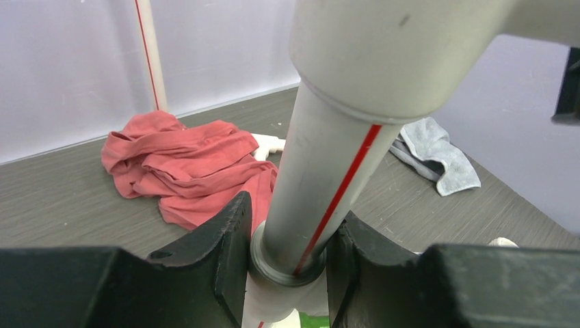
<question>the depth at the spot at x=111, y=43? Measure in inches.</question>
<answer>18.7 in.</answer>
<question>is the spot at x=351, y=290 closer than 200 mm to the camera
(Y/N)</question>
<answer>Y.</answer>
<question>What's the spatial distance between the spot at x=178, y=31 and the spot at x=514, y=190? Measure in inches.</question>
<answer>32.6 in.</answer>
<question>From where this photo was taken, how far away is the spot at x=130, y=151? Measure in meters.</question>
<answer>0.434 m.</answer>
